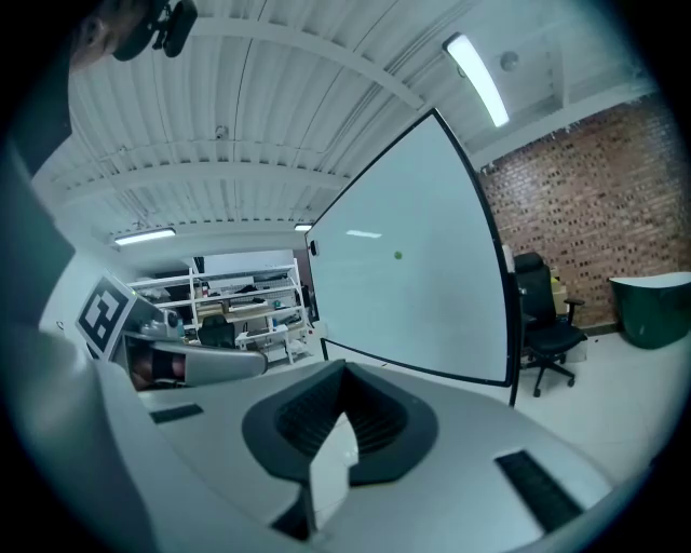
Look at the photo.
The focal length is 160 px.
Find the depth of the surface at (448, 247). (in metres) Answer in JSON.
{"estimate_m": 0.43}
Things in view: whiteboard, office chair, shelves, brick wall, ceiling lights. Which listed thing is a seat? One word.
Chair
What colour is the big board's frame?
The big board's frame is black.
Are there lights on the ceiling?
Yes, there are.
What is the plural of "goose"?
The plural of "goose" is "geese".
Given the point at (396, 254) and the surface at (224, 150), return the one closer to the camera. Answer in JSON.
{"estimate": "point at (396, 254)"}
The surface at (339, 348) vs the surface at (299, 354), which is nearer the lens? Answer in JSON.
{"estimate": "surface at (339, 348)"}
